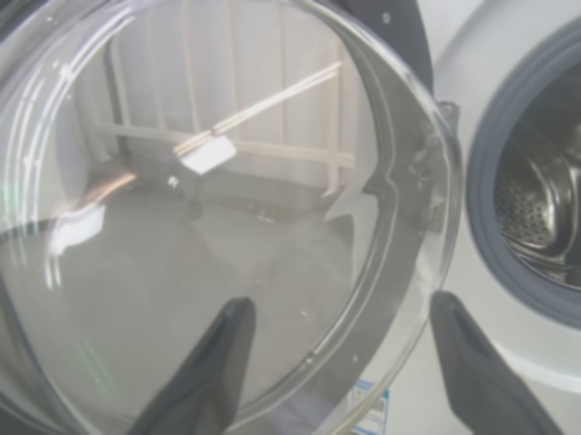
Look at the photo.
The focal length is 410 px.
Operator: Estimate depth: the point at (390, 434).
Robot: I'd say 58.3 centimeters.
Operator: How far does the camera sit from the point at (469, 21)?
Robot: 38.1 centimeters, roughly.
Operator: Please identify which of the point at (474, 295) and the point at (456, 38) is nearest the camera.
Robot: The point at (456, 38) is the nearer one.
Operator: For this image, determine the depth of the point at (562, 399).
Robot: I'd say 43.7 centimeters.
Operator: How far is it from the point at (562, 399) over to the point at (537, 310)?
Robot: Estimated: 11.7 centimeters.
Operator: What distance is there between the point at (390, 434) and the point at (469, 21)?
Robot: Straight line: 55.3 centimeters.
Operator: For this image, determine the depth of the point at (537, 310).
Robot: The depth is 44.2 centimeters.
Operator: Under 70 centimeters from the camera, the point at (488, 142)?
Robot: Yes
